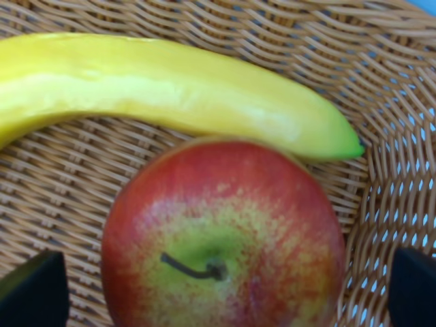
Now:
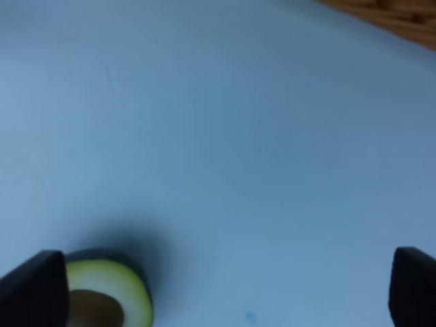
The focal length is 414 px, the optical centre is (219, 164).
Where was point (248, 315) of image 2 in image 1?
out of view
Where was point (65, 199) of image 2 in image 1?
out of view
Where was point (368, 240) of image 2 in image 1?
out of view
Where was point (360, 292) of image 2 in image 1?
out of view
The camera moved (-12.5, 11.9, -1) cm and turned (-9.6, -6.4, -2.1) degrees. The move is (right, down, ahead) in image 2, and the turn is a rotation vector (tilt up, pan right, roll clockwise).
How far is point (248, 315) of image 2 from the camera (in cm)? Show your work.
Same point in image 1: out of view, so can't triangulate
Estimated depth ≈ 25.1 cm
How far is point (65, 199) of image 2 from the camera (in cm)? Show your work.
Same point in image 1: out of view, so can't triangulate
Estimated depth ≈ 24.3 cm
